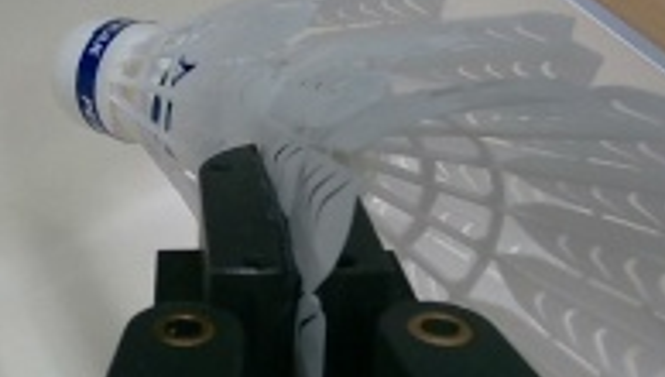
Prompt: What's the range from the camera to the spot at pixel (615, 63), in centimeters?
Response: Looks like 23.7 cm.

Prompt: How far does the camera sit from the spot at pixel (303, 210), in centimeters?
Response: The depth is 9.4 cm.

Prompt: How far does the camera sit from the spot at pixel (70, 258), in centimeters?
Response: About 25.6 cm from the camera.

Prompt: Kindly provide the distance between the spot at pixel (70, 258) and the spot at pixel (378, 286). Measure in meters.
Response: Roughly 0.202 m in a straight line.

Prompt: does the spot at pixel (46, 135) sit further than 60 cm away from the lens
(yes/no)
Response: No

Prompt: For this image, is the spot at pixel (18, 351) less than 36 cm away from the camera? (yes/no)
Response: Yes

